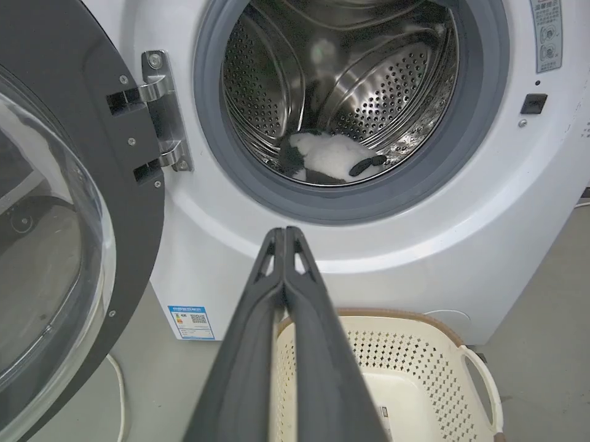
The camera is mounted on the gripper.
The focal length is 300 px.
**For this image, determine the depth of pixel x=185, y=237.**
Approximately 17.1 in.

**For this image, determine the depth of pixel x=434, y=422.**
Approximately 19.6 in.

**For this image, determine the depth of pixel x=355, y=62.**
Approximately 25.8 in.

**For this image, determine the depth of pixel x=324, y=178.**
Approximately 21.7 in.

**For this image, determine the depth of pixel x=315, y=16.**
Approximately 23.4 in.

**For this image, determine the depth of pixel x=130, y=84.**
Approximately 10.7 in.

